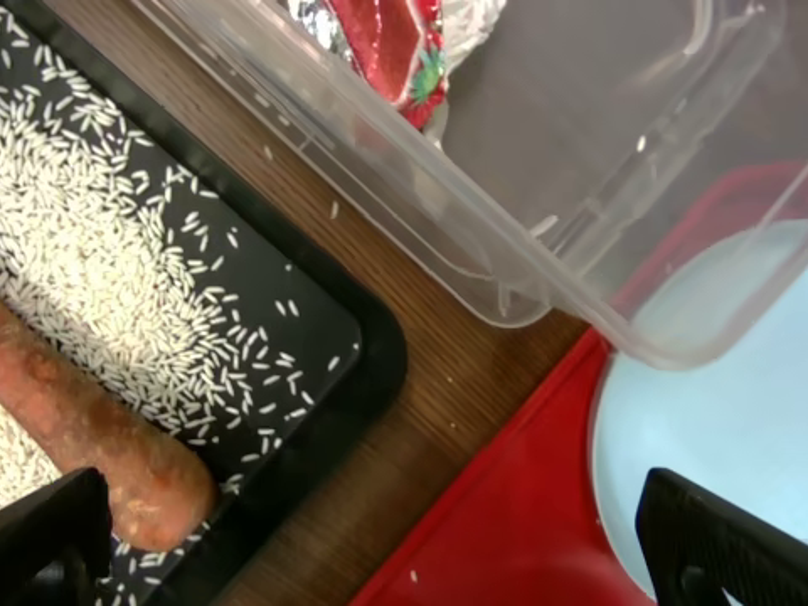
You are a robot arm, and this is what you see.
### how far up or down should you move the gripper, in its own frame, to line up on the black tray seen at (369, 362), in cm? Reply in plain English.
The up/down move of the end effector in its own frame that lines it up with the black tray seen at (369, 362) is 4.8 cm down.

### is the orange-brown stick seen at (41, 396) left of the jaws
yes

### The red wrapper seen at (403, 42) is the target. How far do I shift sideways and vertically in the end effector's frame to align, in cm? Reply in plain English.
To center the red wrapper seen at (403, 42) on the tool axis, the gripper moves 0.9 cm to the right and 7.1 cm up.

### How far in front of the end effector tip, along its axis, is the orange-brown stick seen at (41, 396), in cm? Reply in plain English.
The axial distance from the jaws to the orange-brown stick seen at (41, 396) is 8.0 cm.

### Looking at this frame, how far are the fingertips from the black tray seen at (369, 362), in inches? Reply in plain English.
Right now, the black tray seen at (369, 362) is 5.1 in from the gripper tips.

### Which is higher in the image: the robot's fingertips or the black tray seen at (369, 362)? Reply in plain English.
The black tray seen at (369, 362) is higher in the image.

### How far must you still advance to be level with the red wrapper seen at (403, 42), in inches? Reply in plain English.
The fingertips would draw level with the red wrapper seen at (403, 42) after a forward move of 5.0 in.

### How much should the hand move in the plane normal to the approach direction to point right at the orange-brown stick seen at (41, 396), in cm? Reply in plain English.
To line the gripper up with the orange-brown stick seen at (41, 396) in its own frame, it should move 11.3 cm to the left and 3.7 cm down.

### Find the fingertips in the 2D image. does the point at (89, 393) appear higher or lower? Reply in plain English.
The point at (89, 393) is higher in the 2D image.

